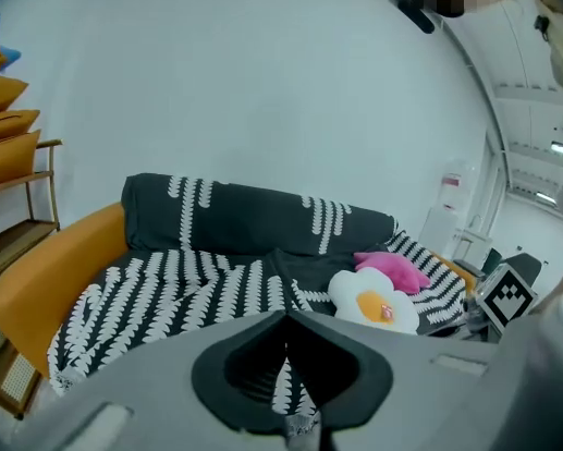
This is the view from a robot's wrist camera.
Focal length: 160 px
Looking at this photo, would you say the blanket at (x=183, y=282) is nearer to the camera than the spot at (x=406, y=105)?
yes
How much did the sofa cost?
I can't tell the sofa's price from a photo.
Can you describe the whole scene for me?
The camera looks past a dark gripper toward a sofa against a plain pale wall, in a room with a high white ceiling. The sofa has orange arms and is draped with a dark cloth with white stripes, and a couple of playful pillows sit at its right end. Orange cushions are stacked on a wooden piece of furniture at the left.
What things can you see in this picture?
I can see a sofa with a black and white patterned cover, a pink pillow, a fried-egg-shaped pillow, orange cushions, wooden furniture, a dark boxy object with a white pixel-style face, and part of a gripper.
